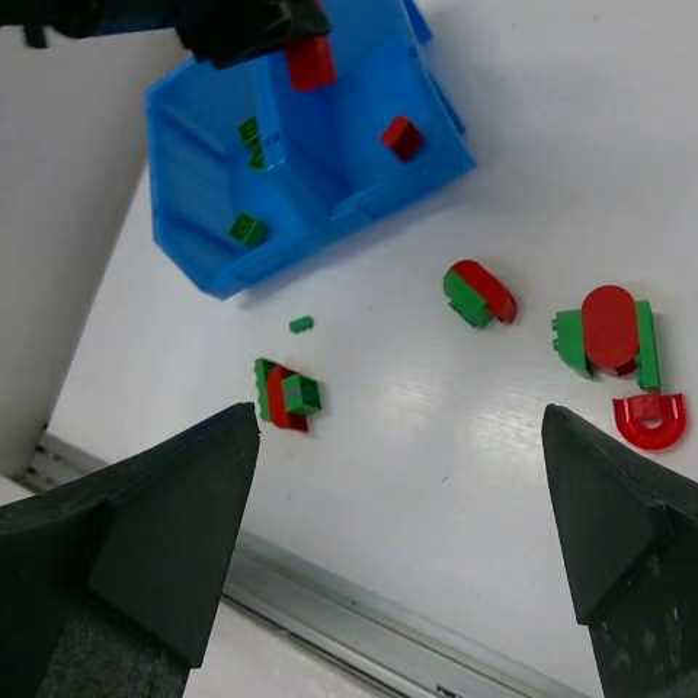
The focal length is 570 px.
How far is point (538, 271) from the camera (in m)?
0.485
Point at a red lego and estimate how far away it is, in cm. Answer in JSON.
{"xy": [402, 137], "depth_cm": 54.9}
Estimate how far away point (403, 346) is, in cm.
52.4
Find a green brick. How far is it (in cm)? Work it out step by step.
Position in the image: (467, 301)
Edge pixels: (444, 281), (489, 322)
Size in pixels = √((489 − 444)² + (322 − 281)²) = 61 px
Actual size ≈ 5.1 cm
Distance from the camera = focal length × actual size ÷ size in pixels = 570 × 5.1 ÷ 61 = 47.7 cm
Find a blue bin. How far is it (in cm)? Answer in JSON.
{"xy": [330, 178], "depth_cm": 56.9}
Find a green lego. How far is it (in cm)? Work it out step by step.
Position in the image: (301, 391)
Edge pixels: (298, 373), (305, 416)
Size in pixels = √((305 − 298)² + (416 − 373)²) = 44 px
Actual size ≈ 4.1 cm
Distance from the camera = focal length × actual size ÷ size in pixels = 570 × 4.1 ÷ 44 = 53.1 cm
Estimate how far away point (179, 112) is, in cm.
64.2
